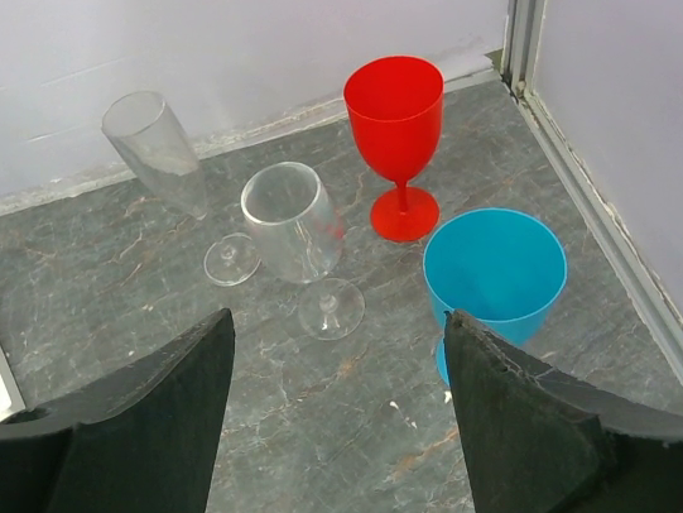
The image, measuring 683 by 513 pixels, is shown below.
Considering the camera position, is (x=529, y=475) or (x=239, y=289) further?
(x=239, y=289)

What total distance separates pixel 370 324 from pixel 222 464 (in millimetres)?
183

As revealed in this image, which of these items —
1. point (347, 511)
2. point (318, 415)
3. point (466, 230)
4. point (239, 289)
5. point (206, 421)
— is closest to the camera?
point (206, 421)

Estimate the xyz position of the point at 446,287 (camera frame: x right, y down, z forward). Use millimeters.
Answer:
(74, 22, 348)

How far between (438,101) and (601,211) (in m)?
0.231

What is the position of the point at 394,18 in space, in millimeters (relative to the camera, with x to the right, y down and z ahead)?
(62, -278, 580)

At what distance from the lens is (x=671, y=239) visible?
44.4cm

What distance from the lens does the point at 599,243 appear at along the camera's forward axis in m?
0.479

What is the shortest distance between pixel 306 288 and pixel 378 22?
0.324 m

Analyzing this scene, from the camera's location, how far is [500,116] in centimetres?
59.6

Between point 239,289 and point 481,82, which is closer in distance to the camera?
point 239,289

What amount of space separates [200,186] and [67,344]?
0.246 m

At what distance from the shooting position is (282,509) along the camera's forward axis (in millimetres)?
397

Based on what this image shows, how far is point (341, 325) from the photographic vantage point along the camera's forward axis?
48.0 centimetres

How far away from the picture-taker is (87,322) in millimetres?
540

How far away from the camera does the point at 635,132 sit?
18.23 inches

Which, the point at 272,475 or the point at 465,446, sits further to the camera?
the point at 272,475

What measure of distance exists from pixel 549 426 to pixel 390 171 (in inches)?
15.19

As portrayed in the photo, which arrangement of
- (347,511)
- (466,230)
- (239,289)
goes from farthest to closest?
(239,289)
(347,511)
(466,230)

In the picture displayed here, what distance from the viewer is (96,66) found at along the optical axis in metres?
0.539

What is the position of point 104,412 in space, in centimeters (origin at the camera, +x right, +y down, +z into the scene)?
(-3.7, 2.4, 7.6)

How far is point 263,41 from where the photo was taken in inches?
22.07

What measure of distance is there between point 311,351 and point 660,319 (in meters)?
0.315
